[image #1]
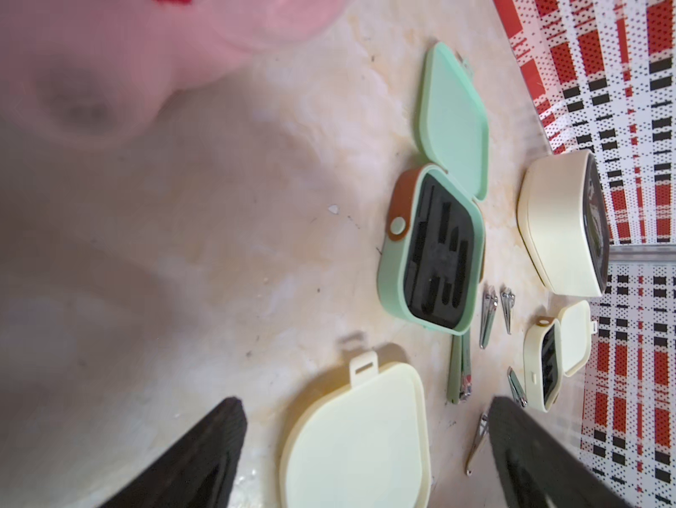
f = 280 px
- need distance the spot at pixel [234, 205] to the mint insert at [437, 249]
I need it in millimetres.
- roughly 152 mm
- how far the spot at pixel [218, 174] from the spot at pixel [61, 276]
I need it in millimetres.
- roughly 61 mm
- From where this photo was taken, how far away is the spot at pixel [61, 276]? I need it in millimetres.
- roughly 100 mm
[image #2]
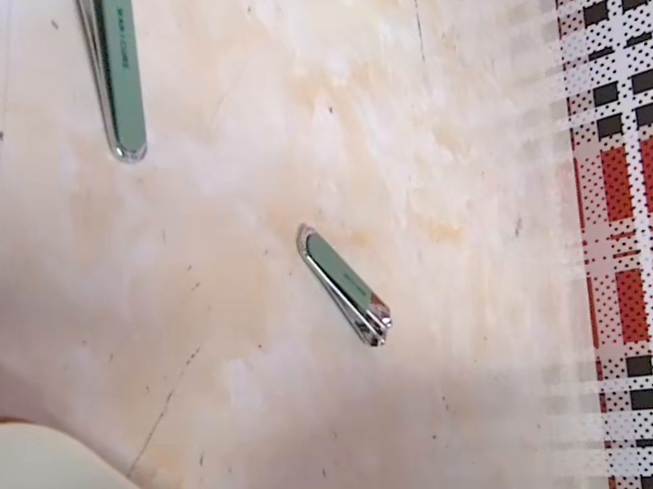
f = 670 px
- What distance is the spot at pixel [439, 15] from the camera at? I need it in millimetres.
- roughly 417 mm
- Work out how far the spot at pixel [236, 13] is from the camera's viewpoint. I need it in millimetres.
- roughly 237 mm
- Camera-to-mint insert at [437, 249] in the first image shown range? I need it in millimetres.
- roughly 217 mm
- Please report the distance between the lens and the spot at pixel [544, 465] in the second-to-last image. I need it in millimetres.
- roughly 63 mm
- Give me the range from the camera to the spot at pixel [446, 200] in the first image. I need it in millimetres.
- roughly 224 mm
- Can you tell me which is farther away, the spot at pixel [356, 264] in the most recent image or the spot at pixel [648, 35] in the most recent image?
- the spot at pixel [648, 35] in the most recent image
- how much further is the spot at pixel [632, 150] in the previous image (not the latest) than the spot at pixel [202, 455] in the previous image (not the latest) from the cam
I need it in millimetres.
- roughly 393 mm
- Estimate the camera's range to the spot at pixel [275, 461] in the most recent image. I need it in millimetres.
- roughly 205 mm
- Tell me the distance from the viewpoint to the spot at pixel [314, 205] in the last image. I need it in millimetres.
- roughly 258 mm
